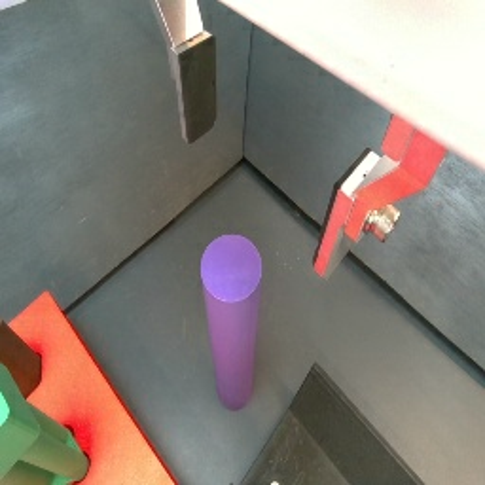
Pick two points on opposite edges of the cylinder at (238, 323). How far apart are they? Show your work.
Actual span ≈ 2.7 cm
Opposite edges: (209, 323), (256, 323)
Span in the image = 256 - 209 = 47 px
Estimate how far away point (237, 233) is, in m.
0.360
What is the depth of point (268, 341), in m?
0.296
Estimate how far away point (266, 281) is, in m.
0.329
